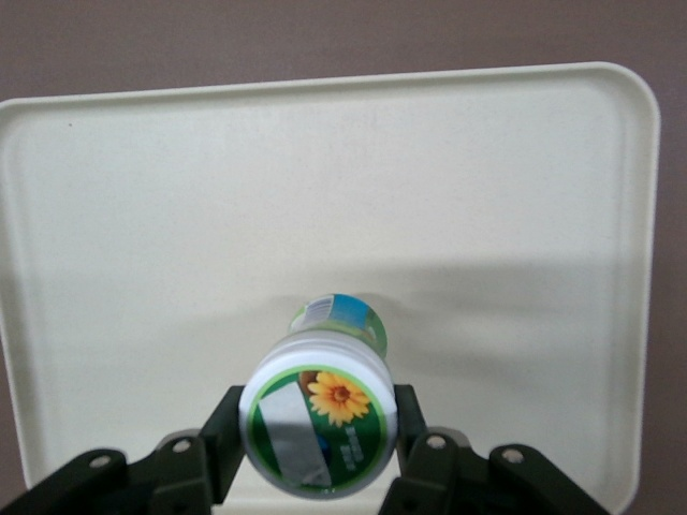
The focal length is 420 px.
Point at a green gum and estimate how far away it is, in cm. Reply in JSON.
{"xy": [319, 427], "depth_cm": 13.4}
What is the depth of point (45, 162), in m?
0.248
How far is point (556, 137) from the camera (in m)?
0.229
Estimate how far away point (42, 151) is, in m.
0.247
